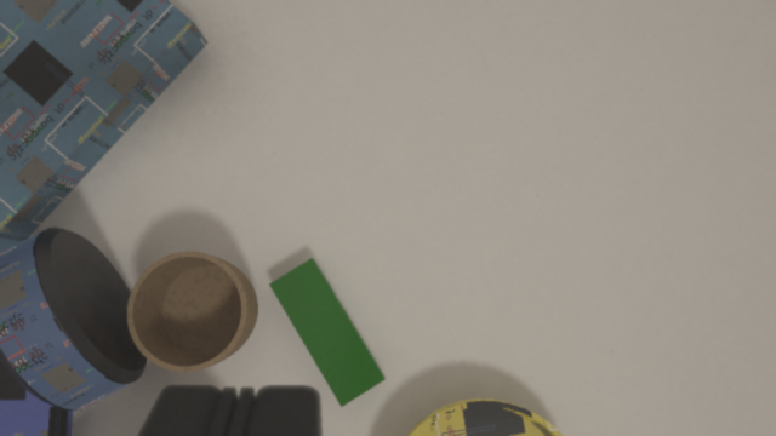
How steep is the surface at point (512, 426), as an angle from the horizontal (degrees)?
0 degrees
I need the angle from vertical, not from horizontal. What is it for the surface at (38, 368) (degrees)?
60 degrees
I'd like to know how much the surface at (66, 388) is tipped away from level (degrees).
51 degrees
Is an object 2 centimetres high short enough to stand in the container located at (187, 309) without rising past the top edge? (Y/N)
Y
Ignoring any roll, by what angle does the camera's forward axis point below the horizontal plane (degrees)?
83 degrees
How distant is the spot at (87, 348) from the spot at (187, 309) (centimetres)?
7 centimetres
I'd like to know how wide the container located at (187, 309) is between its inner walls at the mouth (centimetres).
5 centimetres
